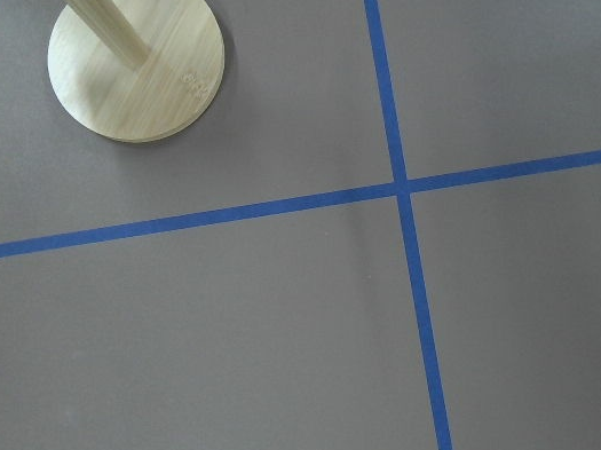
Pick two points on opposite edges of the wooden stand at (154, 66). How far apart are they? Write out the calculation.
Physical size ≈ 12.6 cm
Endpoints: (48, 66), (223, 66)
Size in pixels = 223 − 48 = 175 px
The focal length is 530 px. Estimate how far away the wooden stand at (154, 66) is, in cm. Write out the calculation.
Distance = focal length × physical size / size in pixels = 530 × 12.6 / 175 = 38.2 cm
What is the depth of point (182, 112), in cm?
38.1
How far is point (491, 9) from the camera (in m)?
0.40
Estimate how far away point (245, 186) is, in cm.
39.1
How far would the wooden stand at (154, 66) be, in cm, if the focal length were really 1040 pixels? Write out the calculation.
Distance = focal length × physical size / size in pixels = 1040 × 12.6 / 175 = 74.9 cm
